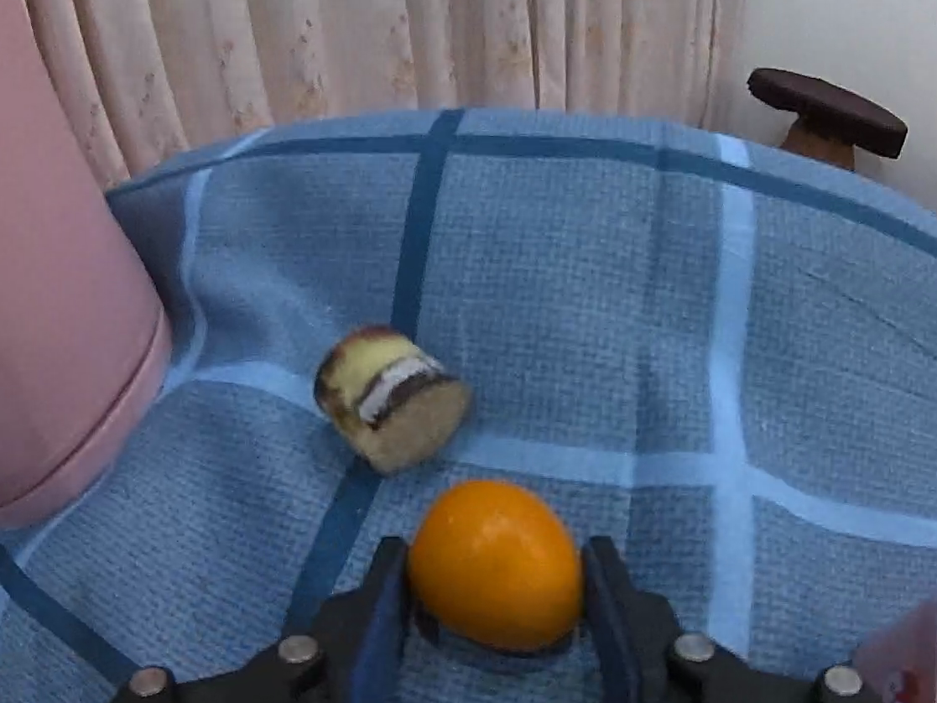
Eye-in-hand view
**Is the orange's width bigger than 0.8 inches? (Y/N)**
Y

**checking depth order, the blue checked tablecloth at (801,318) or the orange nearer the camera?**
The orange

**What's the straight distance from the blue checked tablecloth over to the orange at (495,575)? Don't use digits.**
Five inches

